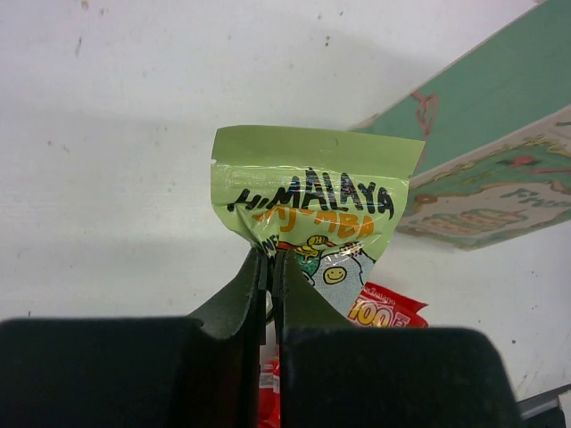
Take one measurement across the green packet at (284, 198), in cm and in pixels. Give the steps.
True size ≈ 8.2 cm
Opposite edges: (211, 176), (392, 231)
Size in the image = √((392 - 211)² + (231 - 176)²) = 189 px
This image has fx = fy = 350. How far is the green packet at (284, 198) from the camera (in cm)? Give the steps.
Depth = focal length × true size / size in the image = 350 × 8.2 / 189 = 15.2 cm
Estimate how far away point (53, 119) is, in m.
0.290
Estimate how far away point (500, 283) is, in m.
0.522
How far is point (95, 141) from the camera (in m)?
0.302
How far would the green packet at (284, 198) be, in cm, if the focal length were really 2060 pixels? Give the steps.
Depth = focal length × true size / size in the image = 2060 × 8.2 / 189 = 89.4 cm
